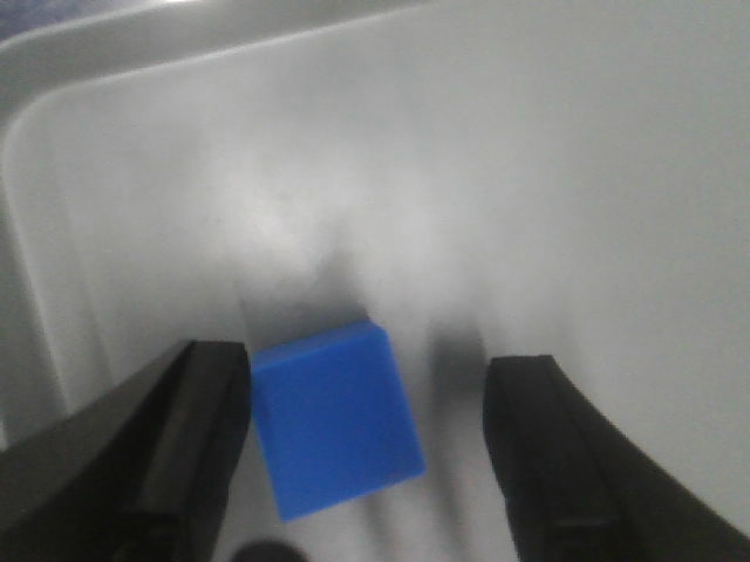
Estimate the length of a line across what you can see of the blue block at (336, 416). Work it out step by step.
Actual size ≈ 3.5 cm
Opposite edges: (260, 439), (404, 397)
Apparent size = √((404 - 260)² + (439 - 397)²) = 150 px
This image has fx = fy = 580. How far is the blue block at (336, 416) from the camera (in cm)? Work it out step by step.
Depth = focal length × actual size / apparent size = 580 × 3.5 / 150 = 13.5 cm
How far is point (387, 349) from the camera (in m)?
0.140
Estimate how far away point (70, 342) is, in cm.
16.8
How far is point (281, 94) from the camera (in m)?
0.178
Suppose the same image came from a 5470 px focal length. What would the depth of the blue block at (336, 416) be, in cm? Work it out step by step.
Depth = focal length × actual size / apparent size = 5470 × 3.5 / 150 = 127.6 cm
